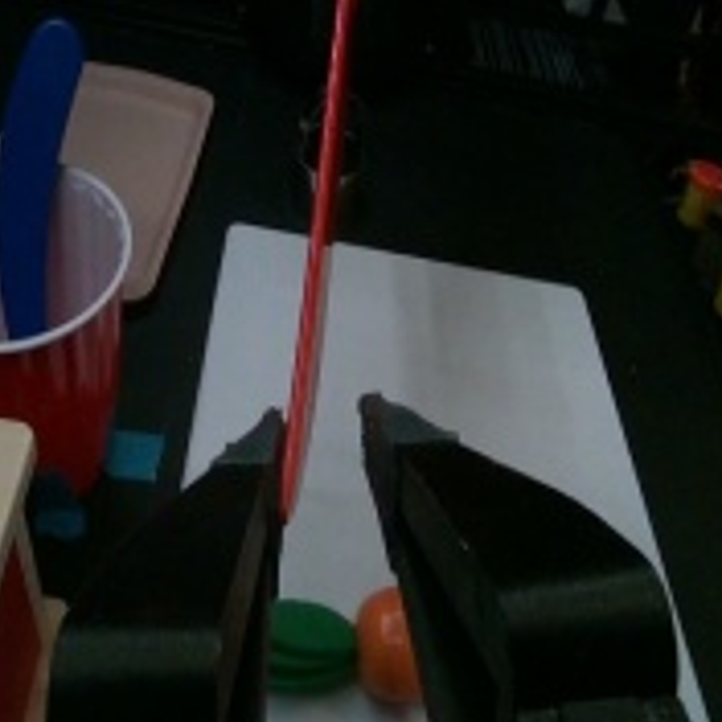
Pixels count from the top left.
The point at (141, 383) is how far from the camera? I'd say 37.9 cm.
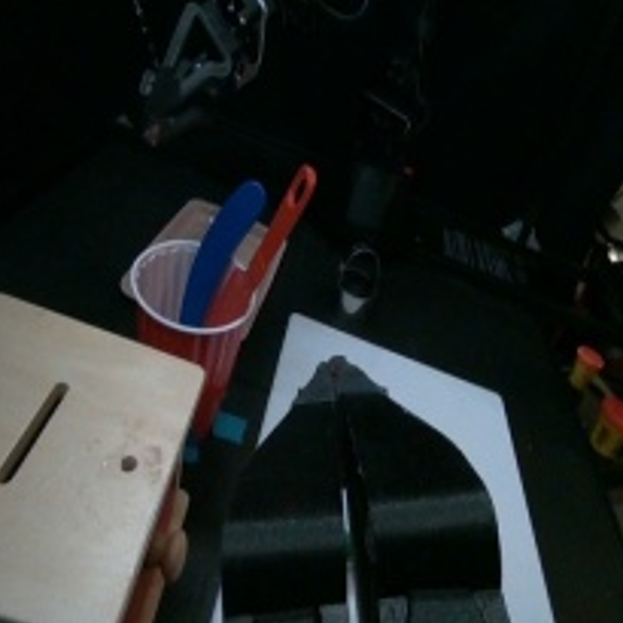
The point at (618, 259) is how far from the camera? I'd say 85.5 cm.
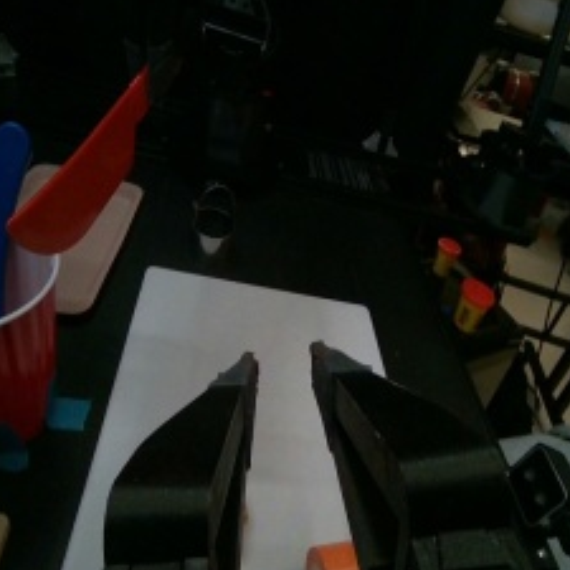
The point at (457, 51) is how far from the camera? I'd say 72.6 cm.
